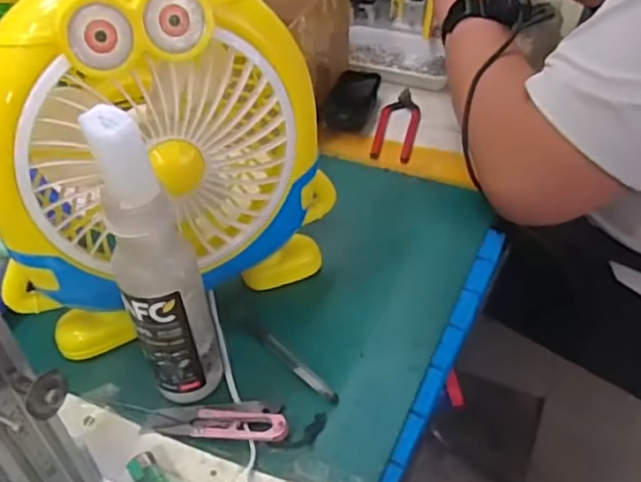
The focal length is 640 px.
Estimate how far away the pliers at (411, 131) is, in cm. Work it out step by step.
Opposite edges: (409, 90), (371, 159)
Actual span across the line of sight ≈ 9.1 cm
Span in pixels = √((409 - 371)² + (159 - 90)²) = 79 px
Distance = focal length × actual span / span in pixels = 640 × 9.1 / 79 = 73.7 cm
